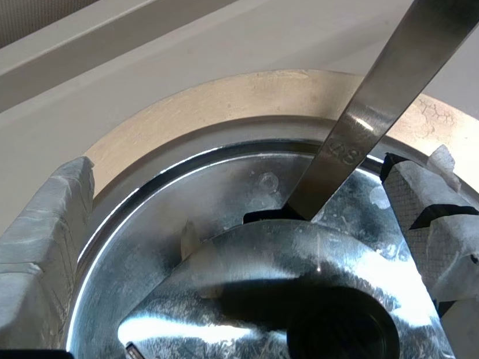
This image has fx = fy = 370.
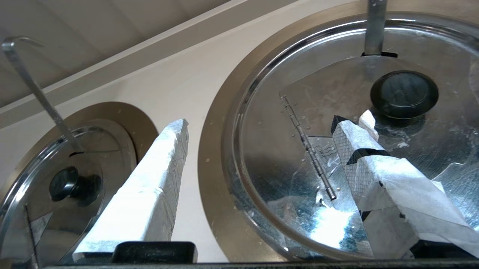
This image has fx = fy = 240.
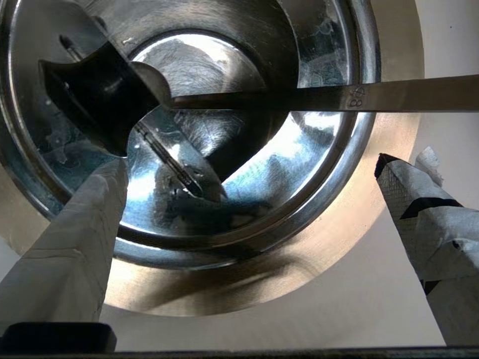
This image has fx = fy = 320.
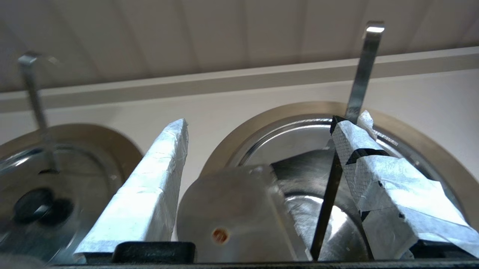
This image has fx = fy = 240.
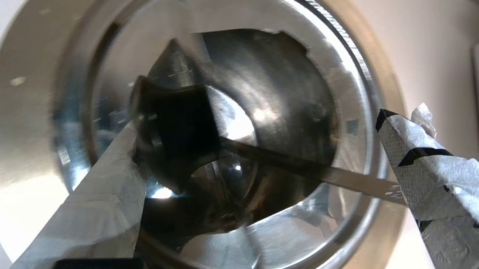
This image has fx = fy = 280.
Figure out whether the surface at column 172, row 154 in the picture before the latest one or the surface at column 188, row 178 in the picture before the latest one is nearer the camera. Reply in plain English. Between the surface at column 188, row 178 in the picture before the latest one and the surface at column 172, row 154 in the picture before the latest one, the one that comes first in depth is the surface at column 172, row 154 in the picture before the latest one.
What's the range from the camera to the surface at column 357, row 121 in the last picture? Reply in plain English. The estimated depth of the surface at column 357, row 121 in the last picture from the camera is 23.3 centimetres.
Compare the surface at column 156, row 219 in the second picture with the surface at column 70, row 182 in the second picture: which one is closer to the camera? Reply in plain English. Looking at the surface at column 156, row 219 in the second picture and the surface at column 70, row 182 in the second picture, what sits nearer the lens is the surface at column 156, row 219 in the second picture.
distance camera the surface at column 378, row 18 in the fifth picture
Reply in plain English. From where the picture was taken, the surface at column 378, row 18 in the fifth picture is about 27.3 centimetres away.
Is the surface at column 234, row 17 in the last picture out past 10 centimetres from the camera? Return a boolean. True
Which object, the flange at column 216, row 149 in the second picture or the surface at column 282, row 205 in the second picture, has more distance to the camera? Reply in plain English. From the camera's viewpoint, the farther of the flange at column 216, row 149 in the second picture and the surface at column 282, row 205 in the second picture is the flange at column 216, row 149 in the second picture.
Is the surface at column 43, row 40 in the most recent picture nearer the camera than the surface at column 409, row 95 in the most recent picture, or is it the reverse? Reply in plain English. The surface at column 43, row 40 in the most recent picture and the surface at column 409, row 95 in the most recent picture differ in depth, and the closer of them is the surface at column 43, row 40 in the most recent picture.
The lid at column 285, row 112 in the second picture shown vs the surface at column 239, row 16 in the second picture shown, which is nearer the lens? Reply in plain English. Looking at the lid at column 285, row 112 in the second picture shown and the surface at column 239, row 16 in the second picture shown, what sits nearer the lens is the lid at column 285, row 112 in the second picture shown.
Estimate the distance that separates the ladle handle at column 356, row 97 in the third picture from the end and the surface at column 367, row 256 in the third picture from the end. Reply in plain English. A string stretched from the ladle handle at column 356, row 97 in the third picture from the end to the surface at column 367, row 256 in the third picture from the end would measure 13.2 centimetres.
